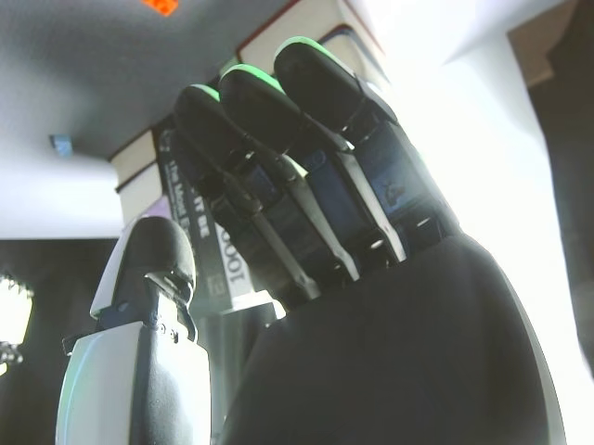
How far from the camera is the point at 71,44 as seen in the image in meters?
0.214

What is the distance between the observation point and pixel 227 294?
0.871 feet

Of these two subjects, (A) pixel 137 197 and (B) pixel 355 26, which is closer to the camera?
(B) pixel 355 26

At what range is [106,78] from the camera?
0.252 meters

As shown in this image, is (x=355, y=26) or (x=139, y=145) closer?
(x=355, y=26)

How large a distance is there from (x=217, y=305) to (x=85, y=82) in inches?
8.50

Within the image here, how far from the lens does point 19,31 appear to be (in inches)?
7.49

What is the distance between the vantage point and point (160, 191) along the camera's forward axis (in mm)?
308

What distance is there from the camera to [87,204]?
0.437 metres

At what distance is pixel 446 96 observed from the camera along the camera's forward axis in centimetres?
36.3

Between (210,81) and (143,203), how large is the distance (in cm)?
14.3

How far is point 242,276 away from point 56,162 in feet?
0.856

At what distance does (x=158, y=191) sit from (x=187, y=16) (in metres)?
0.161

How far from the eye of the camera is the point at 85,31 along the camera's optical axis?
0.208m

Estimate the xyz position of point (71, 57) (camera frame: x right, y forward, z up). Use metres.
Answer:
(-0.185, 0.224, 0.135)

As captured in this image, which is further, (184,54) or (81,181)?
(81,181)

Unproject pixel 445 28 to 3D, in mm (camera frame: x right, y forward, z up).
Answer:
(120, 285, 197)

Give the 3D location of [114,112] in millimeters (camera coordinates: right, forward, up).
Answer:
(-194, 290, 119)

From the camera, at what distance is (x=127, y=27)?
216 mm

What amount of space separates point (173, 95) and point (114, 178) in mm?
166

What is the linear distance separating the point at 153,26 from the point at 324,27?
4.97 inches
